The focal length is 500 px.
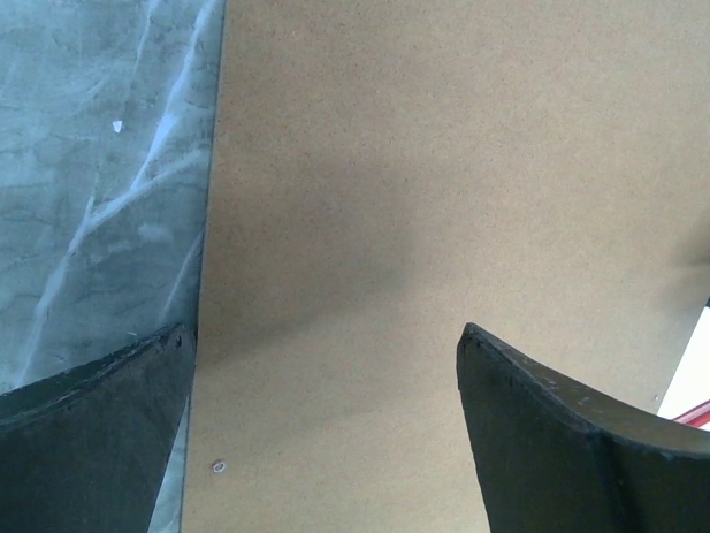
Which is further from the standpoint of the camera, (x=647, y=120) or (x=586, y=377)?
(x=586, y=377)

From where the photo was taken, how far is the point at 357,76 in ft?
0.481

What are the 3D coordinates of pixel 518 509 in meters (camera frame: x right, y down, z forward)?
(0.032, 0.047, 0.096)

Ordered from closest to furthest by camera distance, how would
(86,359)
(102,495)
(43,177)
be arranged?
(102,495)
(43,177)
(86,359)

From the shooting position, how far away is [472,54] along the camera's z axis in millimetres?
164

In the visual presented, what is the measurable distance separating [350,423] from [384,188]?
95 mm

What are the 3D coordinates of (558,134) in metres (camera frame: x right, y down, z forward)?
(0.080, -0.052, 0.198)

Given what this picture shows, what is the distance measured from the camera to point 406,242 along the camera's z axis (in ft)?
0.588

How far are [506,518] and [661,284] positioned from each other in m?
0.233

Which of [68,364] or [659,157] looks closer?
[68,364]

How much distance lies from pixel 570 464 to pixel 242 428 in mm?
123

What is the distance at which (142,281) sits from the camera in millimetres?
137

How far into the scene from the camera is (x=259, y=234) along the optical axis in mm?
149

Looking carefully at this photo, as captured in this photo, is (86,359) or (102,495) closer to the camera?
(102,495)

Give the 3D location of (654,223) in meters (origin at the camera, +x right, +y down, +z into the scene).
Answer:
(0.152, -0.022, 0.256)

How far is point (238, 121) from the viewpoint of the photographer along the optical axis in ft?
0.440

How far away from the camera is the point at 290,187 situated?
5.87 inches

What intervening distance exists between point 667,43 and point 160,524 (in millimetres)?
277

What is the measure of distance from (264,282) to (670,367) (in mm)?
303

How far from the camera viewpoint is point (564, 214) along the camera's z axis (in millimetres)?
217

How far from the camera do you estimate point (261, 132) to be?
0.138 meters

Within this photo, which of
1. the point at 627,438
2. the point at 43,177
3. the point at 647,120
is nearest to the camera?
the point at 627,438

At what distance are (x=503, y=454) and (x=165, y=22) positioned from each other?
12.5cm
